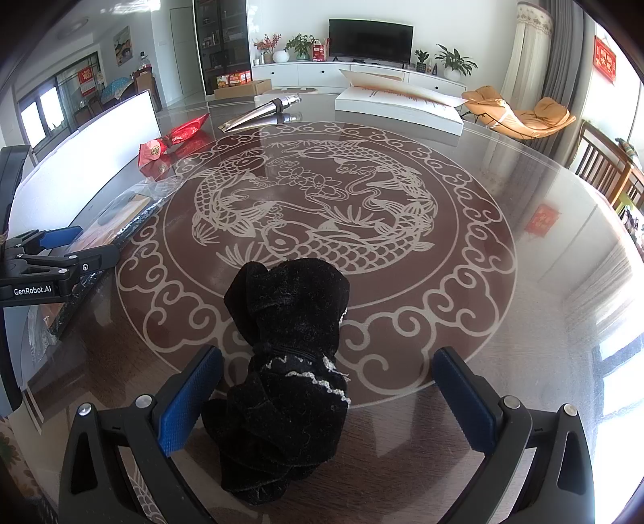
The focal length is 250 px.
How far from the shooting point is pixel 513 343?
0.375 feet

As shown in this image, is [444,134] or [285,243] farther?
[444,134]

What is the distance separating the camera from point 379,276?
0.469 feet

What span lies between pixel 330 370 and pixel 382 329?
49 millimetres

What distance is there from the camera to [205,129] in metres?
0.316

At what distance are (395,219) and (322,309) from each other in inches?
4.26

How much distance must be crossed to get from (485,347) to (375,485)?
93 mm

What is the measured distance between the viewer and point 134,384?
99mm

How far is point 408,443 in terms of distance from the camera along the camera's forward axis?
0.089 meters

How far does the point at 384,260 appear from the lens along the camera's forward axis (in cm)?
15.0

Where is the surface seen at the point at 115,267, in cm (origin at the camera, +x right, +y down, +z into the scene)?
(-17.3, -0.8, 14.9)

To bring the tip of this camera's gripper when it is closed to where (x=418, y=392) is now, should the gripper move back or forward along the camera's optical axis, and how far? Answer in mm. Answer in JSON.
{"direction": "back", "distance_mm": 26}

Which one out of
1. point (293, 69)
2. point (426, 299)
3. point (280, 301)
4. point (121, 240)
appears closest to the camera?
point (280, 301)

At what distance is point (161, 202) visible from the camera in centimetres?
19.4

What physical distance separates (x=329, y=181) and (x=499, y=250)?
0.153 meters

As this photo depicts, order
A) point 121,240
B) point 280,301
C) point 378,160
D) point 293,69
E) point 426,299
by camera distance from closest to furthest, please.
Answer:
point 280,301 < point 426,299 < point 121,240 < point 378,160 < point 293,69

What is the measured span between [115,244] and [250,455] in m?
0.192

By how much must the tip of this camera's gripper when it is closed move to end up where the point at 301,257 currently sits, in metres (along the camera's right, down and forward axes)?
(-0.016, -0.048, 0.022)

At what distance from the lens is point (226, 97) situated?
2204 mm

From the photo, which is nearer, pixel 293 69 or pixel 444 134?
pixel 444 134

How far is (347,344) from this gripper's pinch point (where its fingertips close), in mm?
14

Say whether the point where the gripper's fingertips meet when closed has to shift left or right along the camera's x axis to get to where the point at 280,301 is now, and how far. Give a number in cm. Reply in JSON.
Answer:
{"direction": "left", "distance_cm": 1.9}

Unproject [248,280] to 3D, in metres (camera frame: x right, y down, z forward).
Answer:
(-0.032, 0.002, 0.100)

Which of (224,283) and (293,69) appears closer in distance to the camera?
(224,283)

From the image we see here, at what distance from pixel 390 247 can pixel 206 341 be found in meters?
0.124

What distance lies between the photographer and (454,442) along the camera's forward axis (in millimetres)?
87

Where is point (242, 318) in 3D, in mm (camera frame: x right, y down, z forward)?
(-38, 19, 106)
